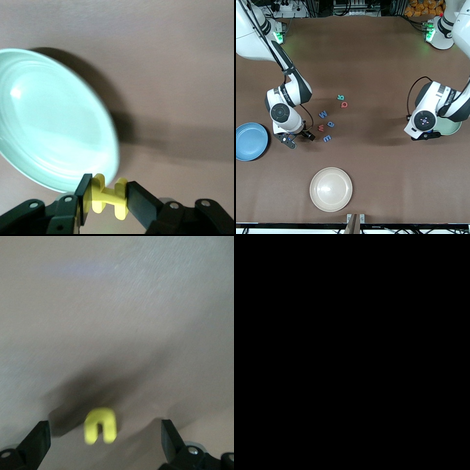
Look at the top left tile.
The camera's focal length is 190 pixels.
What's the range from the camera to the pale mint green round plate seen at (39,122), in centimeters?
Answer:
25.3 cm.
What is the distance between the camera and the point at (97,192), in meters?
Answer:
0.152 m.
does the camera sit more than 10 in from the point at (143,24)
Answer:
No.
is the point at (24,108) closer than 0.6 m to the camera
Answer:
Yes.
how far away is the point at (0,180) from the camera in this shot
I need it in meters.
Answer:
0.385 m.
